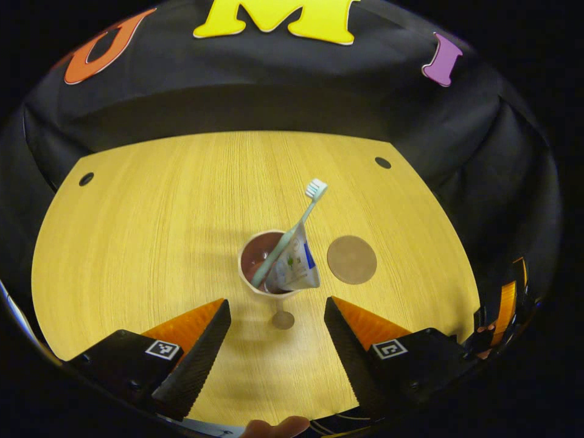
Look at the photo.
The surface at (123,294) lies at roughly 188 millimeters from the camera.
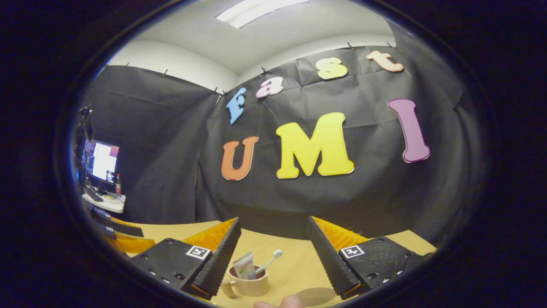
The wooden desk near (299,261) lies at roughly 343 millimeters from the camera.
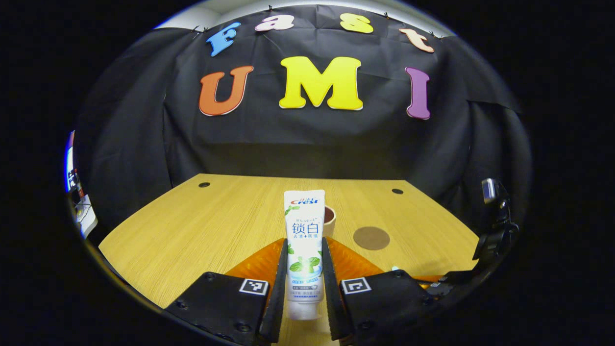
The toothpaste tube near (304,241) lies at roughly 121 millimeters from the camera.
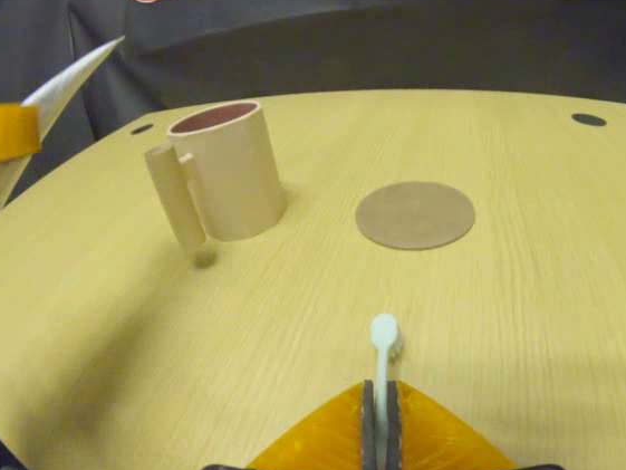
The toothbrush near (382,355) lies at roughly 160 millimeters from the camera.
